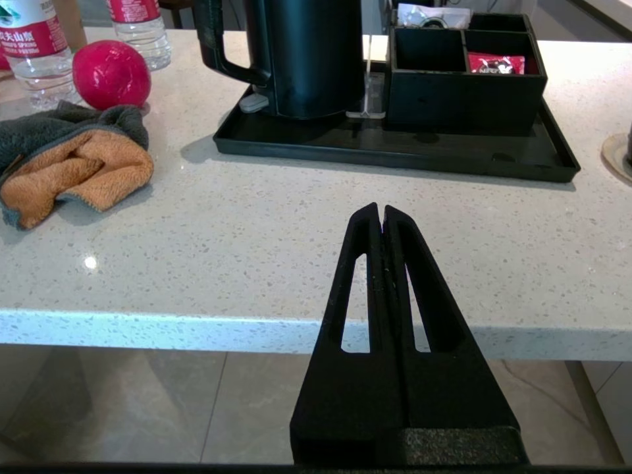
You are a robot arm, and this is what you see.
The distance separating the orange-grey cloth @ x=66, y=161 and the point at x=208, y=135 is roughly 14.2 cm.
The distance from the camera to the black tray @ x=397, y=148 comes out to 44.8 cm.
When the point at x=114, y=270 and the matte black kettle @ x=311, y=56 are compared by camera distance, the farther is the matte black kettle @ x=311, y=56.
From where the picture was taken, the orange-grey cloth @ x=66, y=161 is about 39.2 cm away.
